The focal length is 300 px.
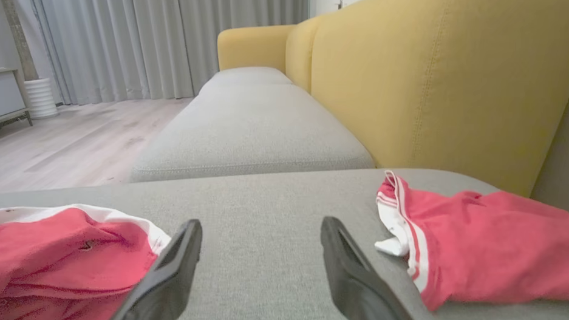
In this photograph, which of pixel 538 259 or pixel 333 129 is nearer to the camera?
pixel 538 259

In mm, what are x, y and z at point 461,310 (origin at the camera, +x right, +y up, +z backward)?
(132, -112, -219)

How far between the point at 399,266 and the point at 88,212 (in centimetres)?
27.7

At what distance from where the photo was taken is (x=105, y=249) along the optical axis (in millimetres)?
224

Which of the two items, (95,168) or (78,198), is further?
(95,168)

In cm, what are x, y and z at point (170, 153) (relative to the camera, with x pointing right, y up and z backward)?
(-25.3, 1.5, -65.2)

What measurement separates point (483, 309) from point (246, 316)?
17.8 centimetres

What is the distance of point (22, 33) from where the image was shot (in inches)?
108.96

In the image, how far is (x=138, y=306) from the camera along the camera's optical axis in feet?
0.210

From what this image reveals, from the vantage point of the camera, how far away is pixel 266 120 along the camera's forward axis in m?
0.825

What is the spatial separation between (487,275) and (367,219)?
12.4cm

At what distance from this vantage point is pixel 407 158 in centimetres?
64.7

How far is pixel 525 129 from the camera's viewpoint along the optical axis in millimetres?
602

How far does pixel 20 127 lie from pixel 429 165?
3388 mm

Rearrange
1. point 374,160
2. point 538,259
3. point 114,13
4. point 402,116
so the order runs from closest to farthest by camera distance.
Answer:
point 538,259
point 402,116
point 374,160
point 114,13

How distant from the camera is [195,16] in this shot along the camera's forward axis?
138.60 inches

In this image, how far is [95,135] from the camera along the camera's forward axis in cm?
221.0

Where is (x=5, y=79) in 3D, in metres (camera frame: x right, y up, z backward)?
(-2.336, 0.695, -2.360)

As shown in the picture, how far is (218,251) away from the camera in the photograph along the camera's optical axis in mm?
268

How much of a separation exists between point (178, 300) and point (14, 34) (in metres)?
3.847

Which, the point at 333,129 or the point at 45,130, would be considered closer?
the point at 333,129

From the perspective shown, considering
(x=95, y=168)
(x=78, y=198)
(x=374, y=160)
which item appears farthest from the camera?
(x=95, y=168)

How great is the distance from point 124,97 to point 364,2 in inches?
136.34
